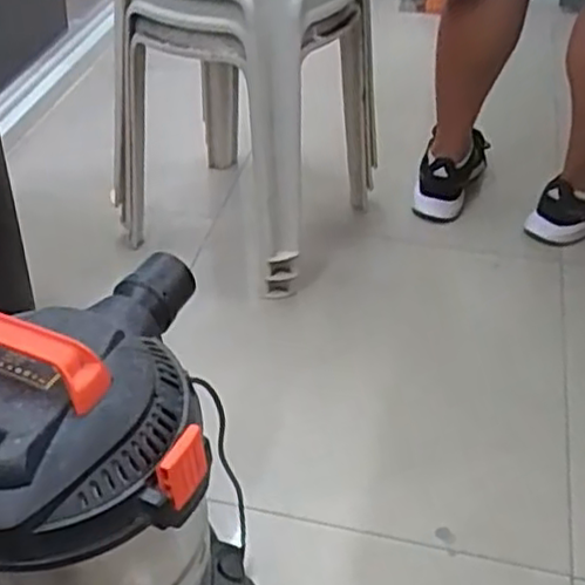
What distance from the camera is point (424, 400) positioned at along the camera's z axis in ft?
3.546

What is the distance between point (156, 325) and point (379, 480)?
1.323 feet

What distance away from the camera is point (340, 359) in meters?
1.147

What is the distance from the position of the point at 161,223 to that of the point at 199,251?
0.295 feet

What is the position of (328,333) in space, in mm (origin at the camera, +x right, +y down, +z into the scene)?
(54, 62, 1191)

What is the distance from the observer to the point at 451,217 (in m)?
1.449

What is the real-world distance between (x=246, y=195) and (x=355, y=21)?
0.425 meters

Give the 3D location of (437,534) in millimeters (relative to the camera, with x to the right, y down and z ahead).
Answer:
(175, 292, 955)

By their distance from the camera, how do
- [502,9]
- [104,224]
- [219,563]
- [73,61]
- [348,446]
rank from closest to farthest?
[219,563], [348,446], [502,9], [104,224], [73,61]

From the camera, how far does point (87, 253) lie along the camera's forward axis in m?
1.347

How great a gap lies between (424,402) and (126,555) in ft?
1.770

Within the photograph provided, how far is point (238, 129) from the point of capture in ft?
4.864

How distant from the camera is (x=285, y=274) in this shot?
1253 mm

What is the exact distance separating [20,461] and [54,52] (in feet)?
4.842

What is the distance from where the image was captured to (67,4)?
2.204 metres

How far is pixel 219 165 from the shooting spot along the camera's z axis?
1.580m

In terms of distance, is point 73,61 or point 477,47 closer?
point 477,47

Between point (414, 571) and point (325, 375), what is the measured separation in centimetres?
30.7

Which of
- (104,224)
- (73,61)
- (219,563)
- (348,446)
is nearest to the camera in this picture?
(219,563)

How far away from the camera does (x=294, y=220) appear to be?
119.9 centimetres

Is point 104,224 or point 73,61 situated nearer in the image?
point 104,224

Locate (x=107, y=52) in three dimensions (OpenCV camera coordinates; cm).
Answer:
(-42.9, -55.4, 183.9)

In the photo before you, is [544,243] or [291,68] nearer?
[291,68]
